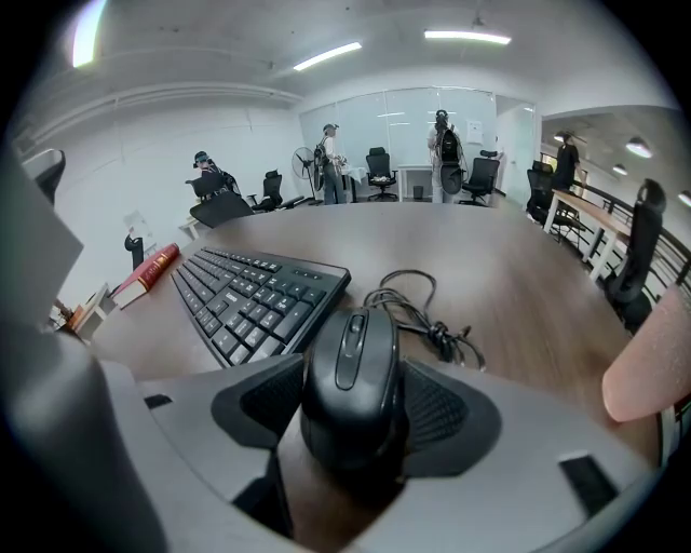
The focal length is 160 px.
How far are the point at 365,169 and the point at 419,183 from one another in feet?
4.492

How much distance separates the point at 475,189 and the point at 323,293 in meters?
3.548

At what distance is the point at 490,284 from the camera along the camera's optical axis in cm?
15.8

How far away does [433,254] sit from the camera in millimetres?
220

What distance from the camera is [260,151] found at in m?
3.001

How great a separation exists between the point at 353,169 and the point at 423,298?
149.44 inches

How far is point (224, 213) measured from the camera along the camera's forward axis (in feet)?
3.409

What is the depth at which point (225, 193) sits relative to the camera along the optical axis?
1.162m

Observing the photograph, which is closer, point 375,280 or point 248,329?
point 248,329

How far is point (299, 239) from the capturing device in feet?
1.102

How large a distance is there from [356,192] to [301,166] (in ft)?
5.708

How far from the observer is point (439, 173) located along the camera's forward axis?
2.010 metres

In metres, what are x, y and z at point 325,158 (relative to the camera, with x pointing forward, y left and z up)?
(2.624, 0.440, 2.216)

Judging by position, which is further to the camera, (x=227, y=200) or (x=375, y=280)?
(x=227, y=200)

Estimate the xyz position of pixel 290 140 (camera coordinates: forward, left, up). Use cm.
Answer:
(358.1, 160.4, 376.1)

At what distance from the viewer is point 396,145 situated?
3.056 m

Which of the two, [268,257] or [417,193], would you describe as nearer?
[268,257]

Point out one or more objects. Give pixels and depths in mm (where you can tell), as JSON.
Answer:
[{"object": "mouse", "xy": [351, 367]}, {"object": "keyboard", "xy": [254, 298], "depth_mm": 169}]
